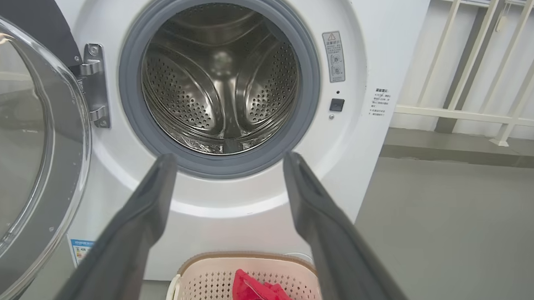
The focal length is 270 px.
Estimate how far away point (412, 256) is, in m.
0.725
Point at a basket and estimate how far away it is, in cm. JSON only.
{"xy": [198, 299], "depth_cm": 53.2}
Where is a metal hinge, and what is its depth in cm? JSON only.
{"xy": [92, 77], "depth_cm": 40.4}
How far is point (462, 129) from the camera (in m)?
1.475
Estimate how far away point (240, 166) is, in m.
0.495
